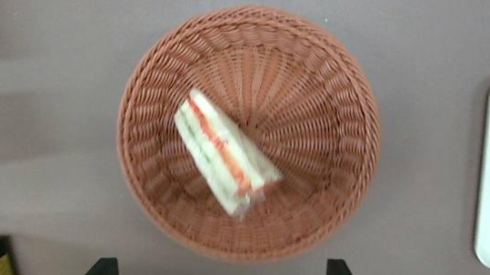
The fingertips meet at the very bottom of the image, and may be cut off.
Prompt: How far should I advance the hand so its fingertips are level with the sandwich at [226, 151]? Round it.
Response: 19 centimetres.

Prompt: Determine whether the gripper is lined up with the sandwich at [226, 151] to a tolerance of 1 centimetre.
Response: No.

